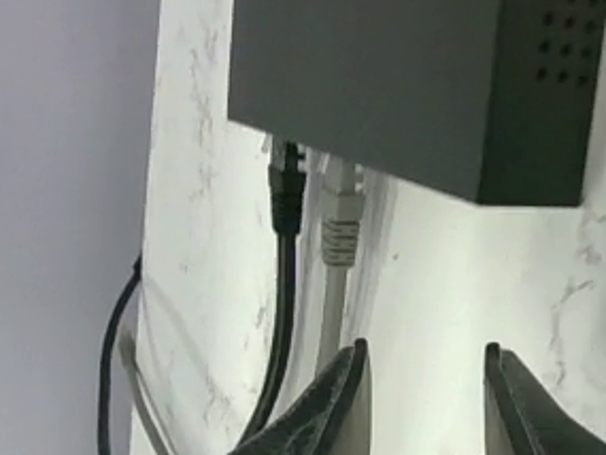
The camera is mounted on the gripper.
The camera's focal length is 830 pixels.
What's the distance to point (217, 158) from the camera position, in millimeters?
394 millimeters
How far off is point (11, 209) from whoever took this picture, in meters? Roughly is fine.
0.57 meters
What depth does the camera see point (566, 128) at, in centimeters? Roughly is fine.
16 centimeters
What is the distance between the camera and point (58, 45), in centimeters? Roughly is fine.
54 centimeters
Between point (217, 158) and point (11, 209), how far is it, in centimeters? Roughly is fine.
23 centimeters
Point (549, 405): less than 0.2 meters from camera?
yes
